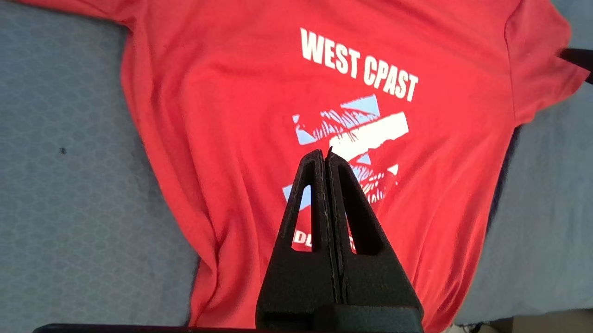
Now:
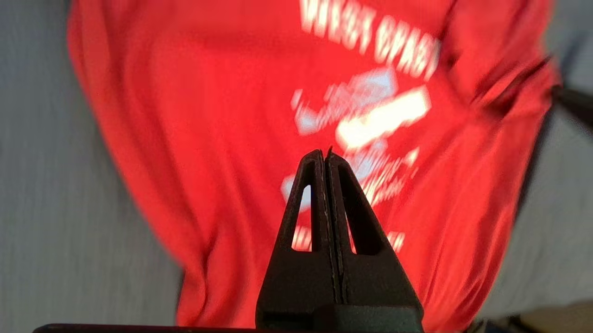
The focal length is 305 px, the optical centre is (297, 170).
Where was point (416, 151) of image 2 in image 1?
[398, 163]
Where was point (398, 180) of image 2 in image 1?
[381, 189]
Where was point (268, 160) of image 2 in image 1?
[271, 168]
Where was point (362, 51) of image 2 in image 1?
[351, 79]
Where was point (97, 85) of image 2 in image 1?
[140, 105]
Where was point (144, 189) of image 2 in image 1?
[171, 189]
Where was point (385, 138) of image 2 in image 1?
[371, 153]
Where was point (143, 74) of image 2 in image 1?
[174, 97]
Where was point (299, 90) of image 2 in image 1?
[299, 110]
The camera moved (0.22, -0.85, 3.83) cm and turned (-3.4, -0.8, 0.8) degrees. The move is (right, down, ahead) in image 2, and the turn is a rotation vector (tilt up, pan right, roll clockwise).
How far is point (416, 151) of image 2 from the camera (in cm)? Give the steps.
In image 1: (398, 163)
Lens distortion: small
With the camera's turn undone = (398, 163) rotated by (3.4, 0.8, -0.8) degrees = (403, 143)
Parallax in x = 403 - 416 = -13 px
Pixels from centre = 403 - 297 = 106 px
Depth = (focal length * move right - pixels from centre * move ahead) / parallax = (305 * 0.22 - 106 * 3.83) / (-13) = (67.1 - 405.98) / (-13) = -338.88 / (-13) = 26.1 cm
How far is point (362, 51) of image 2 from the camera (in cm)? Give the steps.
In image 1: (351, 79)
Lens distortion: small
With the camera's turn undone = (351, 79) rotated by (3.4, 0.8, -0.8) degrees = (355, 58)
Parallax in x = 355 - 362 = -7 px, too small to triangulate
Estimated depth: about 22.5 cm
